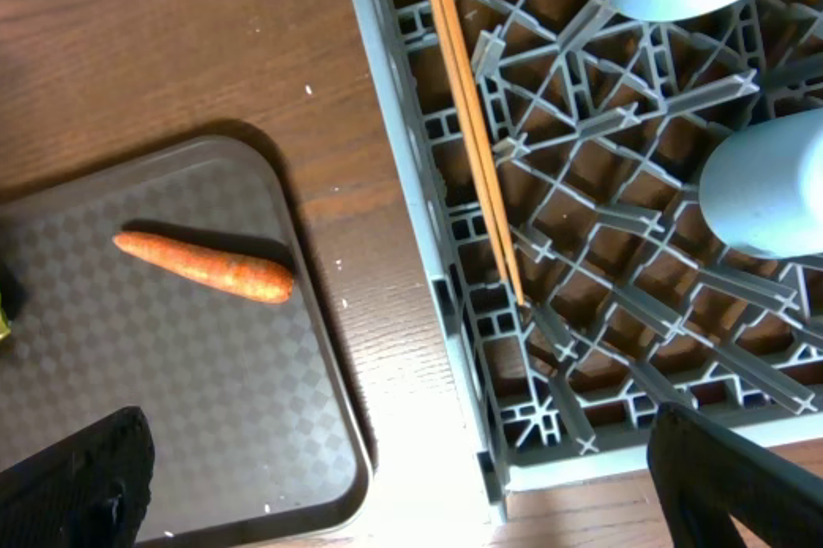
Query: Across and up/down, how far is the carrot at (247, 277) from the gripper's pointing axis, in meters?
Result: It's 0.098 m to the left and 0.083 m down.
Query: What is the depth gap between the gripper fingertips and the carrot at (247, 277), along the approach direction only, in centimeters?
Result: 24.0 cm ahead.
